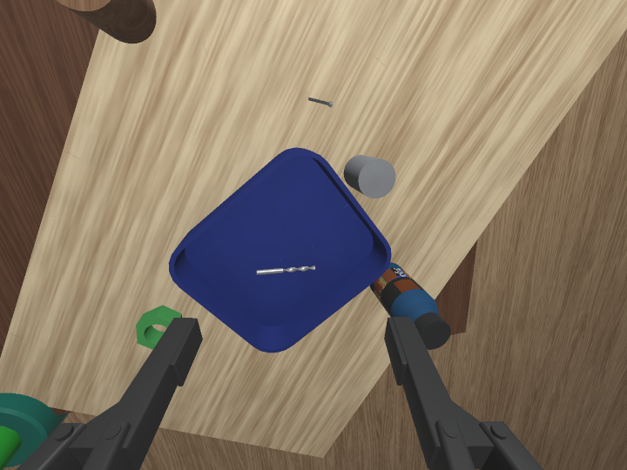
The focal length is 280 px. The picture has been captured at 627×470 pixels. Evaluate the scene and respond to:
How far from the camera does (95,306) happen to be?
0.291 m

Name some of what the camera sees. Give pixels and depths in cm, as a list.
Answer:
- nut (154, 318): 28.4 cm
- bolt (321, 102): 26.0 cm
- cylinder (370, 176): 24.6 cm
- tray (284, 238): 29.9 cm
- bottle (411, 304): 26.3 cm

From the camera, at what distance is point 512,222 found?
56.70 inches

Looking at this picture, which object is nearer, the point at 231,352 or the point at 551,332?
the point at 231,352

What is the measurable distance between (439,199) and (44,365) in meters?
0.467

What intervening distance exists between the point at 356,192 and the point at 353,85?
101mm

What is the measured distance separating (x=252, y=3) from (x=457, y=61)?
0.194 m

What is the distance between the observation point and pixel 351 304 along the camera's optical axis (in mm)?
345

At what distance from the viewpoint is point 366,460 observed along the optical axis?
188.6 cm

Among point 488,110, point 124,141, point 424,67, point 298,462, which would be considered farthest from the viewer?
point 298,462

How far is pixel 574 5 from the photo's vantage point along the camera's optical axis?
273mm

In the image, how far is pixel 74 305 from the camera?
11.29 inches

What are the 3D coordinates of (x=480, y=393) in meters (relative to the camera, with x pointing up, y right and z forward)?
(-1.044, 1.096, 1.856)

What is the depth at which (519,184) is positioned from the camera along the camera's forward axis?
1.371 m

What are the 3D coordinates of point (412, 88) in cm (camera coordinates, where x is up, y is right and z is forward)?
(14.2, 9.5, 27.3)

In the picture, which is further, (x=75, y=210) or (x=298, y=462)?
(x=298, y=462)

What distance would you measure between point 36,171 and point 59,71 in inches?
3.39

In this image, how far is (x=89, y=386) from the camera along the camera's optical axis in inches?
12.63
